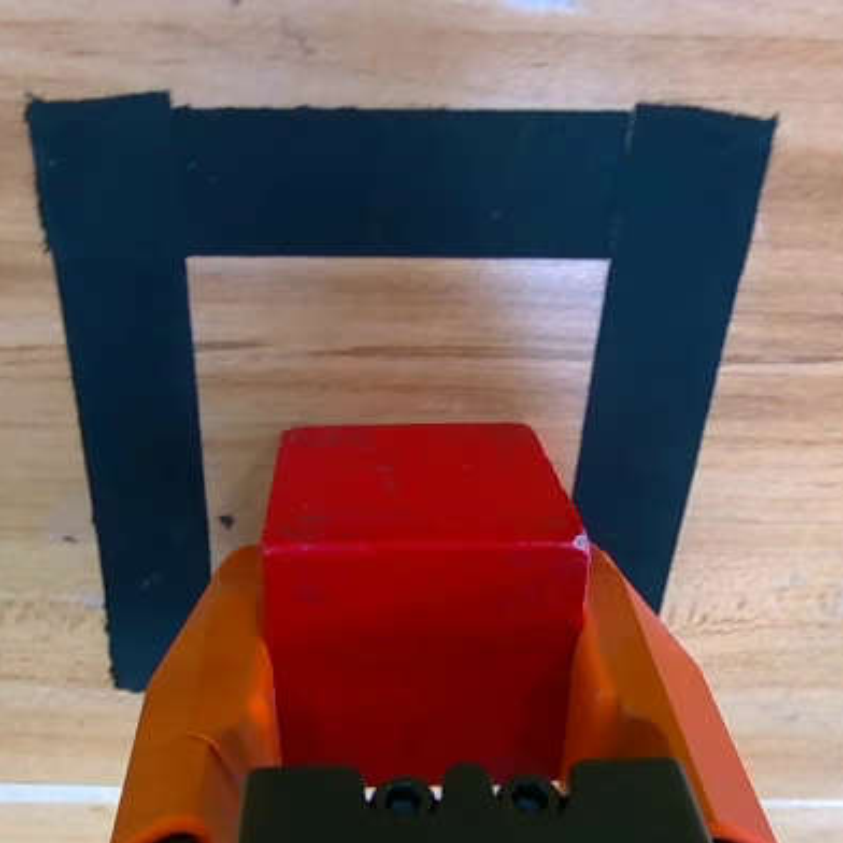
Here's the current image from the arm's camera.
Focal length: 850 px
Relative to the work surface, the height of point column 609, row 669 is 46 millimetres.
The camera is 128 millimetres above the work surface.
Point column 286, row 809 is 76 millimetres above the work surface.
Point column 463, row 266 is 0 millimetres above the work surface.
